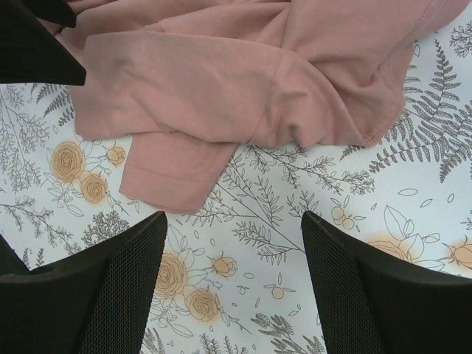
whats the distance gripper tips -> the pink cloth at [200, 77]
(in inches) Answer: around 5 inches
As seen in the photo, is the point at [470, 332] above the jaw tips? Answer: no
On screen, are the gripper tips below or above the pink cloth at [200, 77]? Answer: below
